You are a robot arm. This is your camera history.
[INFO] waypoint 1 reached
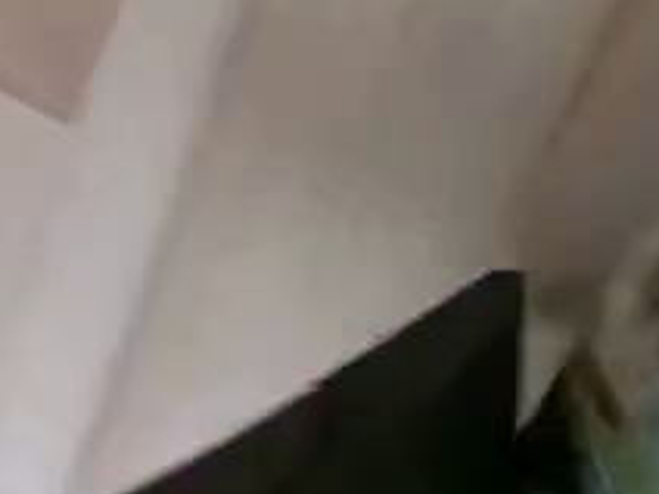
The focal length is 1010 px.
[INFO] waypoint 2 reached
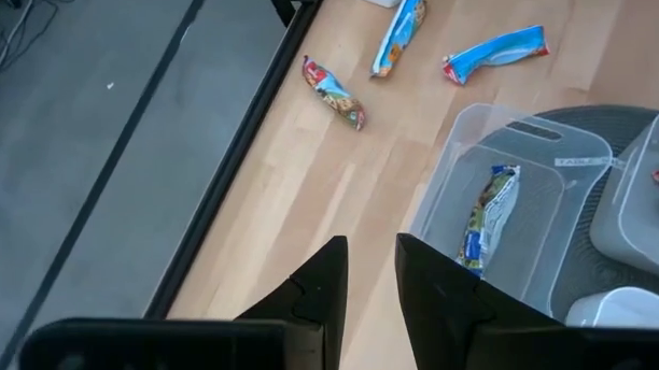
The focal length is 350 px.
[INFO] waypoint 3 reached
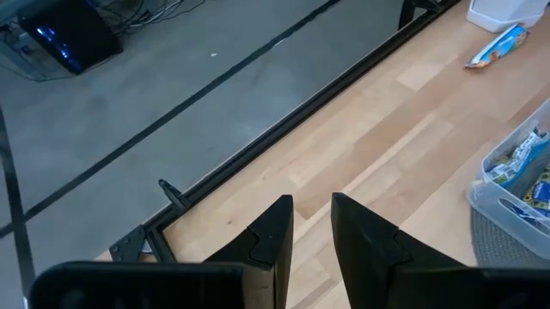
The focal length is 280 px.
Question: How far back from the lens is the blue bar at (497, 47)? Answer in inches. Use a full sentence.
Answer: The camera is separated from the blue bar at (497, 47) by 19.6 in.

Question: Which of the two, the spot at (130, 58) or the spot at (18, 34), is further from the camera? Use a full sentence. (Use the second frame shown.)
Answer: Of the spot at (130, 58) and the spot at (18, 34), the one farther from the camera is the spot at (18, 34).

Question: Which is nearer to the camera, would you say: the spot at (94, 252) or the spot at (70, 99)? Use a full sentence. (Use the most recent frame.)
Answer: From the camera's viewpoint, the closer of the spot at (94, 252) and the spot at (70, 99) is the spot at (94, 252).

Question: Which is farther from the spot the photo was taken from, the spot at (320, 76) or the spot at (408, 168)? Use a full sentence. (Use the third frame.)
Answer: Given the spot at (320, 76) and the spot at (408, 168), the farther one from the lens is the spot at (320, 76).

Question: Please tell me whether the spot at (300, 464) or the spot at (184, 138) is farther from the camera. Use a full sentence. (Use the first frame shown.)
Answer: Looking at the spot at (300, 464) and the spot at (184, 138), the one further back is the spot at (184, 138).

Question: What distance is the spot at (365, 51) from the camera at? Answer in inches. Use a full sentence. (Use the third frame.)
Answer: The distance between the lens and the spot at (365, 51) is 72.7 in.

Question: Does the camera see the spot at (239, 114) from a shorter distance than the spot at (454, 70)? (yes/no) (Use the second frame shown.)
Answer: no

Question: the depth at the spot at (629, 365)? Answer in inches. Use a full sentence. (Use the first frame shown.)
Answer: The spot at (629, 365) has a depth from the camera of 3.6 in.

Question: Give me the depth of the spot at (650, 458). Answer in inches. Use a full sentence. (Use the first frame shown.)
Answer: Relative to the camera, the spot at (650, 458) sits at a depth of 3.4 in.

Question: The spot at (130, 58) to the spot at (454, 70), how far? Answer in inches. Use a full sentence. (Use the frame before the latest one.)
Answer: Between the spot at (130, 58) and the spot at (454, 70), the distance is 80.0 in.

